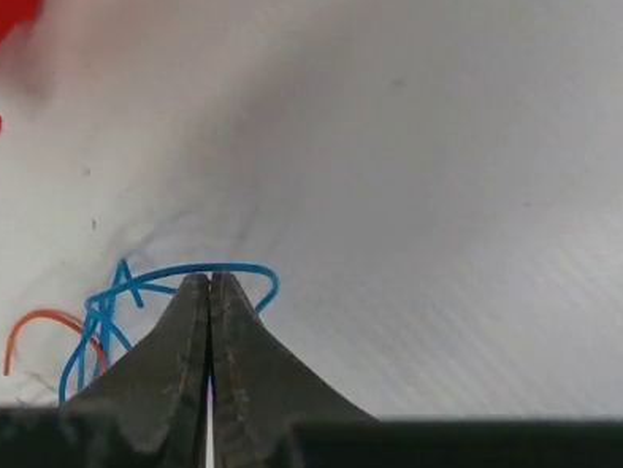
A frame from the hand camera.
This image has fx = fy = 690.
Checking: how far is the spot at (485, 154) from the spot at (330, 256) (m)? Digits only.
0.048
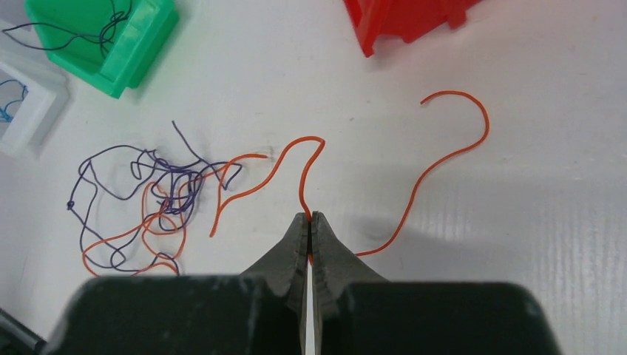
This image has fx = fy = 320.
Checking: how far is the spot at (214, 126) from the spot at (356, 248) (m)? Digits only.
0.177
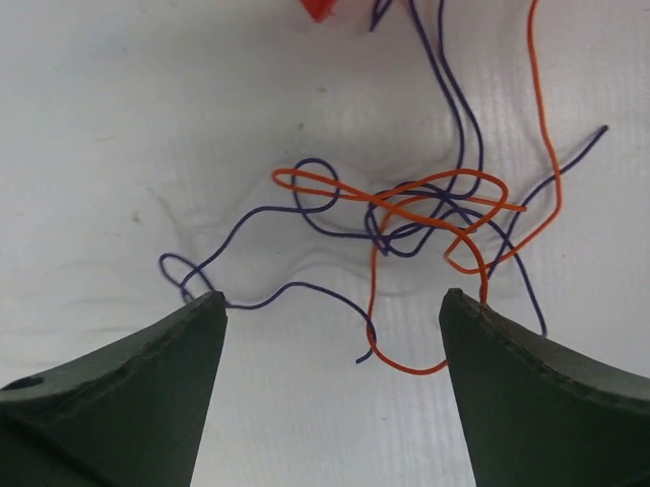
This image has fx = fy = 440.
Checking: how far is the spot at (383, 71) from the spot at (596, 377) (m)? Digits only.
0.132
